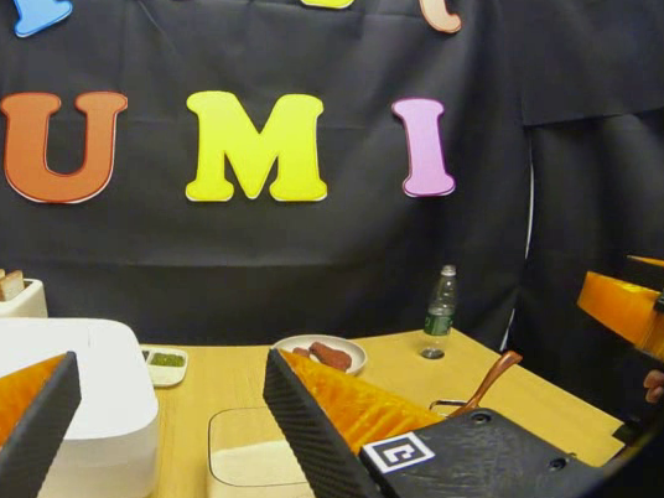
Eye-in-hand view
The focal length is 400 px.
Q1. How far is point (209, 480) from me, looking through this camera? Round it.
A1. 36cm

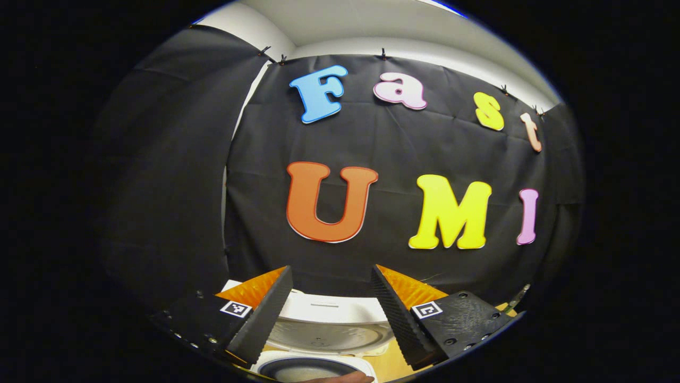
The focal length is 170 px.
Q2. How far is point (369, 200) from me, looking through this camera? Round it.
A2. 53cm

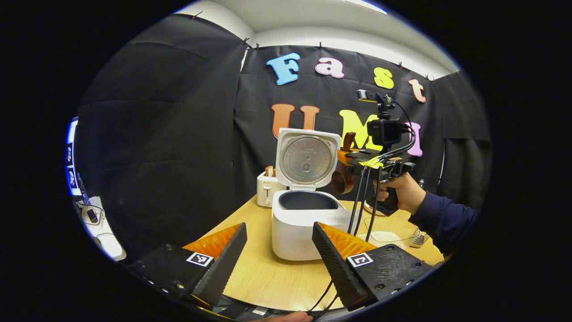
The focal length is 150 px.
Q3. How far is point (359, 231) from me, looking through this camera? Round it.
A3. 44cm

